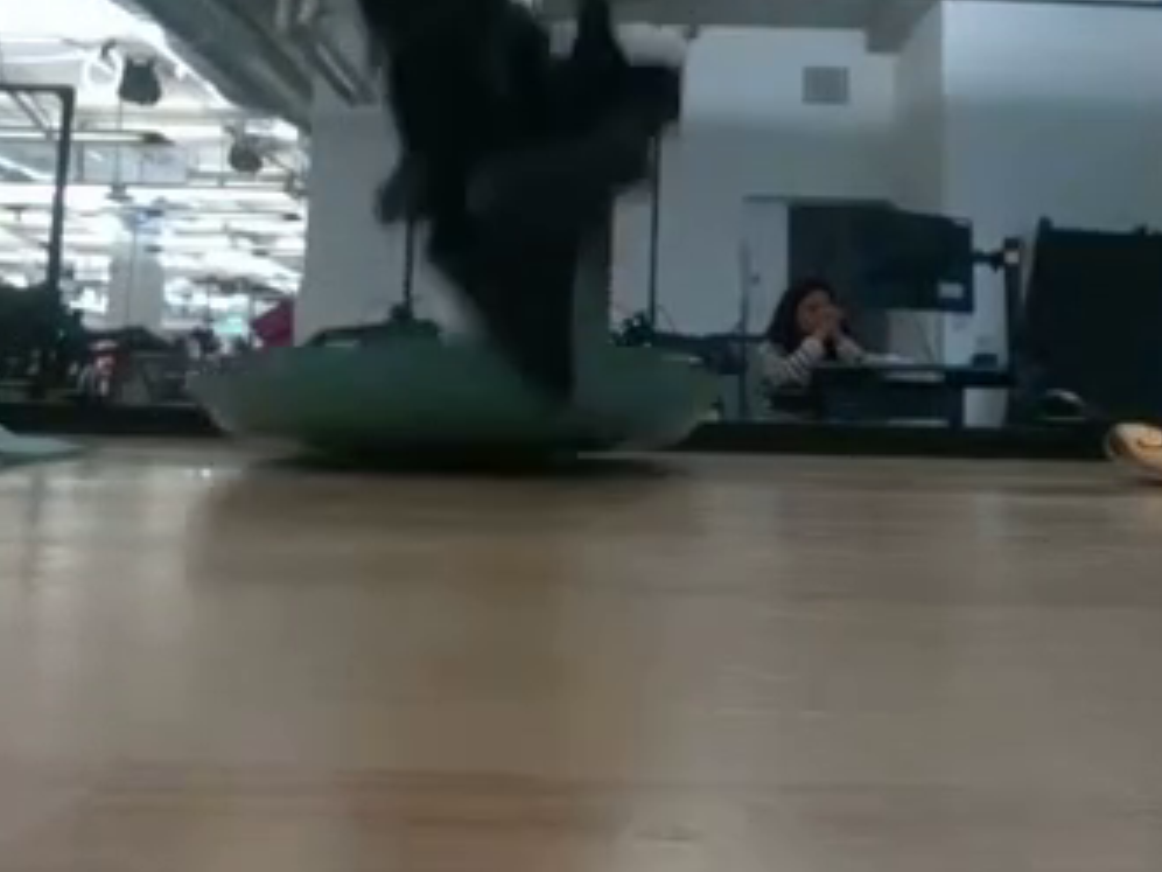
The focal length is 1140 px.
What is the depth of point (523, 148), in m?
0.343
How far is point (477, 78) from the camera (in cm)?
40.1
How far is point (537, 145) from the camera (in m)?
0.345
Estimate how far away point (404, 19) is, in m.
0.397
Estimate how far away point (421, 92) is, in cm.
40.2
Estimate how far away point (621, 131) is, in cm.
35.3
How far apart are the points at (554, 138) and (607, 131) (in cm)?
1.7
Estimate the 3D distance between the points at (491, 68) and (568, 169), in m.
0.076
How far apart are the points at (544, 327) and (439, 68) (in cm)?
10.3
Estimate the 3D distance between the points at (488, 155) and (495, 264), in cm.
7.8
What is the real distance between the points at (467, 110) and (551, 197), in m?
0.074
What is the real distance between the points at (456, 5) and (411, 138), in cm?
5.1
